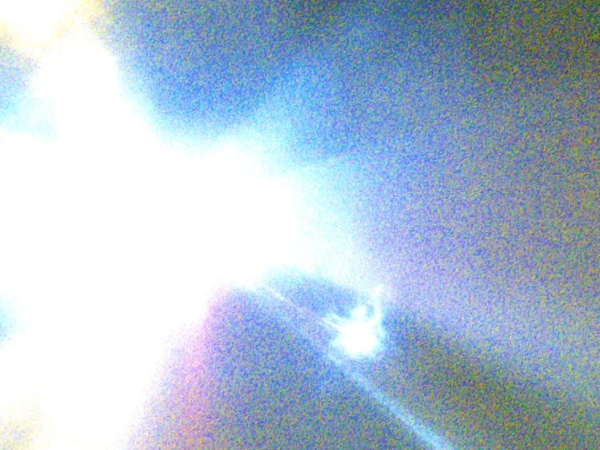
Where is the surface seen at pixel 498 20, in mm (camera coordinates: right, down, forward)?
(2106, -2081, 14911)

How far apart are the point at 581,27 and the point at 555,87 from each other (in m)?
0.87

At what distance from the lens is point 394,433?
10.5 metres

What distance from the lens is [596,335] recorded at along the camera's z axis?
1143 cm

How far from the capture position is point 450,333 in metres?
16.7

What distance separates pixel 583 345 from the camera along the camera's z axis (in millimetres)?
11894

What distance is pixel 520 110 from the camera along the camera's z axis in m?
14.0

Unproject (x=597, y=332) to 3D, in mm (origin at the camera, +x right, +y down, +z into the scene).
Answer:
(2395, 827, 11400)

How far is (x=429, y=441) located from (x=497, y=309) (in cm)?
511

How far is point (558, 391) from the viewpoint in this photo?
11773 millimetres

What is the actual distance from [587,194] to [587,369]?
1604mm

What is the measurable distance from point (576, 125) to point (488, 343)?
10.6 ft

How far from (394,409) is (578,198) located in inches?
95.6

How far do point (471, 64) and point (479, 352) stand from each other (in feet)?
10.2

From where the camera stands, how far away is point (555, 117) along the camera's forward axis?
42.3 feet

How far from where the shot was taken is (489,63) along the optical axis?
15.4 meters

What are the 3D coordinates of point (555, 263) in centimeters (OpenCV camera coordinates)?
(233, 34, 1289)

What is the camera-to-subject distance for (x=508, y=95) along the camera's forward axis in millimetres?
14376
